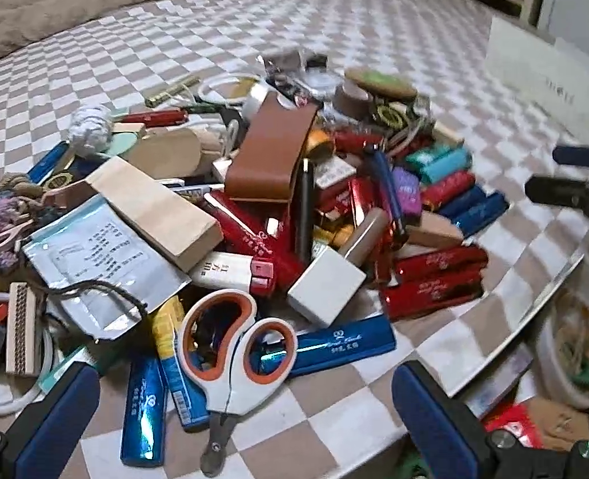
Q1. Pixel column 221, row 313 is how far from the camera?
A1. 7.5 inches

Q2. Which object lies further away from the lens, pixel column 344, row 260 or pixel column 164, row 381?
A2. pixel column 344, row 260

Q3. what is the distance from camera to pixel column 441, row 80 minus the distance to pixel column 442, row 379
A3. 11.5 inches

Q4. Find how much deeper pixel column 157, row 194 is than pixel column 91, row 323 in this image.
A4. 2.3 inches

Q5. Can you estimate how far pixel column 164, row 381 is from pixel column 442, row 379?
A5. 6.3 inches

